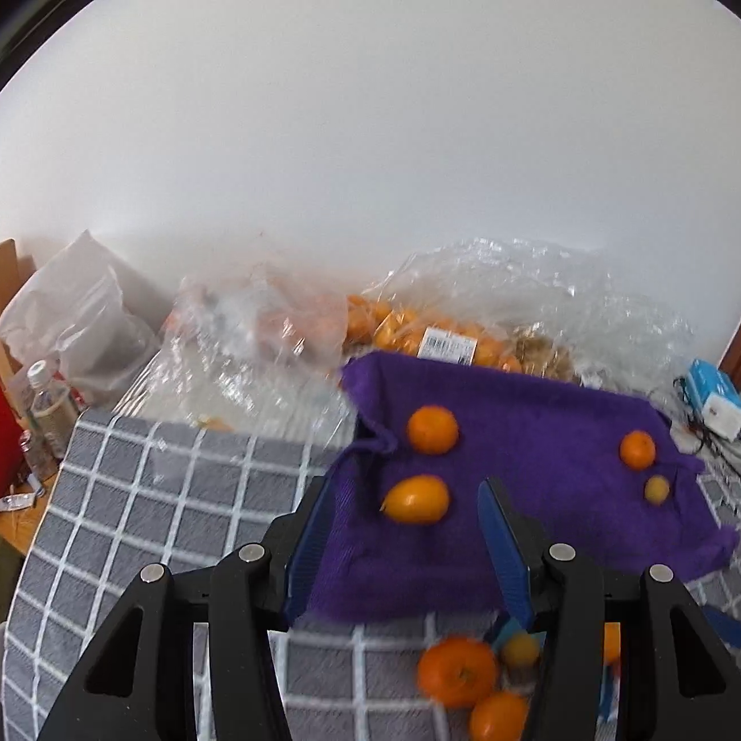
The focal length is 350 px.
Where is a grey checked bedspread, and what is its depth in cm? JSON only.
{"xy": [156, 513], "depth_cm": 18.7}
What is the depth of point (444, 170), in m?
0.35
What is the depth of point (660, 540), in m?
0.23
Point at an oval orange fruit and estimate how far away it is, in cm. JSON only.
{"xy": [416, 500], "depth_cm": 21.2}
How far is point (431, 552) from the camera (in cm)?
21.0
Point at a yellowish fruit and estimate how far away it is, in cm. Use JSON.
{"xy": [656, 489], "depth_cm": 25.9}
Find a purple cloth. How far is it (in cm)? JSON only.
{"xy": [526, 485], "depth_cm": 26.7}
